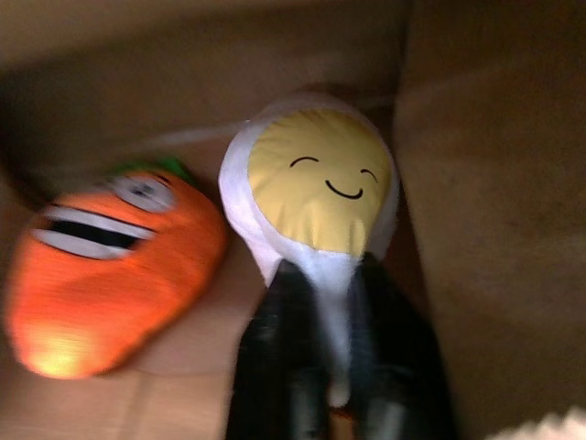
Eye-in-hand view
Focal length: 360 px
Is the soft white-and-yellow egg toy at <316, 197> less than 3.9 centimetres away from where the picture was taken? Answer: no
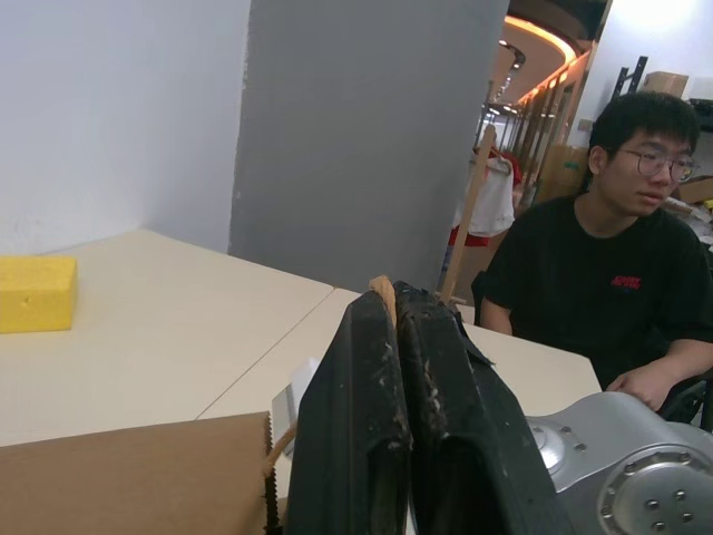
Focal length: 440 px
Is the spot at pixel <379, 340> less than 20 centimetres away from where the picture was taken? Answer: yes
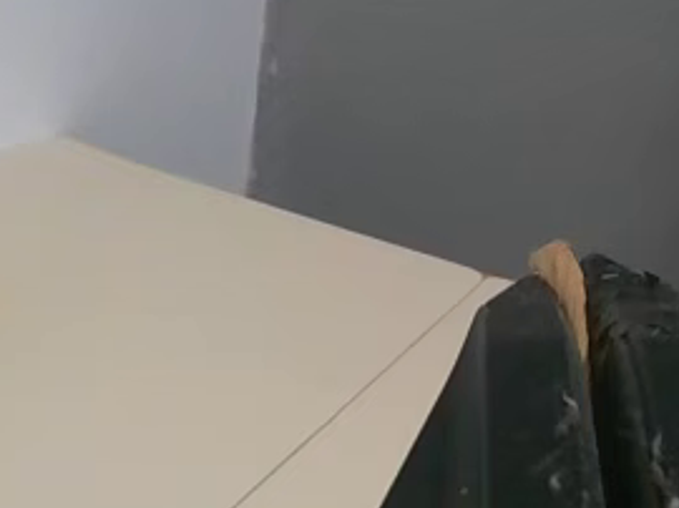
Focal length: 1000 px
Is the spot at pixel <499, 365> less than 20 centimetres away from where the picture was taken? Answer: yes
